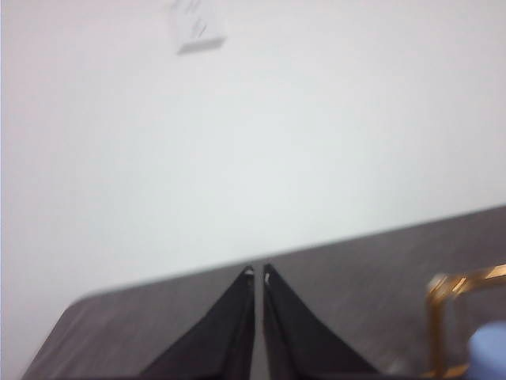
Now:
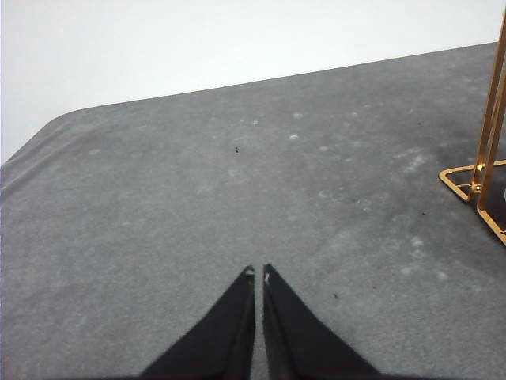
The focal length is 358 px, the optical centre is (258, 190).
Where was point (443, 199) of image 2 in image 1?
out of view
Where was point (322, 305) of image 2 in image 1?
out of view
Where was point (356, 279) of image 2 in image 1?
out of view
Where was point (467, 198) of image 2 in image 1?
out of view
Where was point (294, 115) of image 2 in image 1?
hidden
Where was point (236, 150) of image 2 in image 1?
hidden
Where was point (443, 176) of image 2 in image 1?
out of view
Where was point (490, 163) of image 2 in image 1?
out of view
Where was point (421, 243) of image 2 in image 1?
out of view
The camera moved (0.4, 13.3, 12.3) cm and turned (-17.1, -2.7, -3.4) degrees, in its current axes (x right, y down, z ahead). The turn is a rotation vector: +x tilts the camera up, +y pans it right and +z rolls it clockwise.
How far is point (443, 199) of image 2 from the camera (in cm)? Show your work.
Match in image 1: out of view, so can't triangulate
Depth by eye: about 32.6 cm
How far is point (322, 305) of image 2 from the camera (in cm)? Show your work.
Match in image 1: out of view, so can't triangulate
Depth by eye: about 25.1 cm
